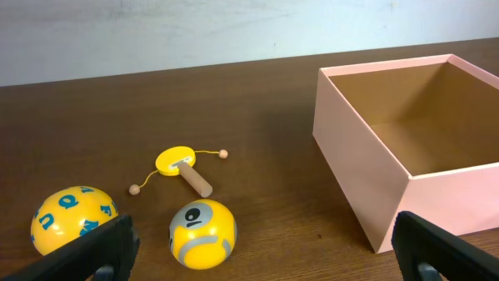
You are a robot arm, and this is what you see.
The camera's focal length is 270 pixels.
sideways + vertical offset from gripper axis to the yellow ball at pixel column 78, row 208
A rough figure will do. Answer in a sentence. The gripper should go 16 cm left and 8 cm down.
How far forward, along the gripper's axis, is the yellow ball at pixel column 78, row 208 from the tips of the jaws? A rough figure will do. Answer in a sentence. The yellow ball at pixel column 78, row 208 is 10 cm ahead.
